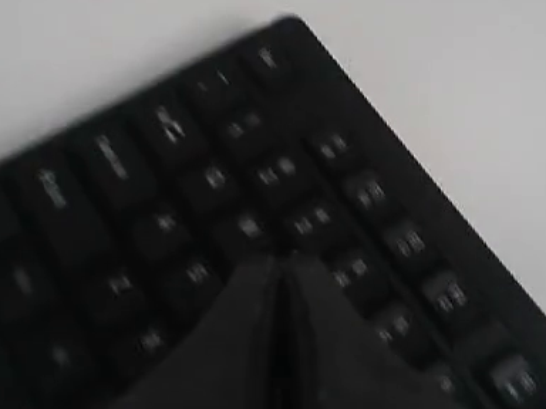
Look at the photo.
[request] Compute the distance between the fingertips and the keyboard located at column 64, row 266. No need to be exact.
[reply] 9 cm.
